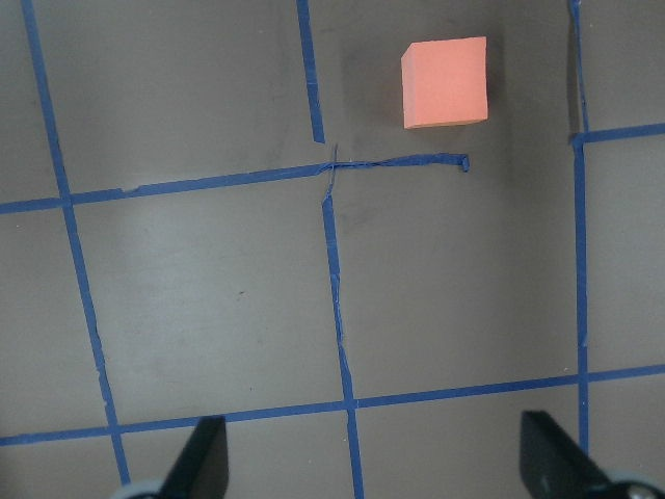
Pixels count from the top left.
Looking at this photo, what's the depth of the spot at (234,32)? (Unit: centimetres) 42.4 centimetres
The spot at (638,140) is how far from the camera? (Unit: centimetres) 44.2 centimetres
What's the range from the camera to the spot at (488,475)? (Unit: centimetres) 50.7 centimetres
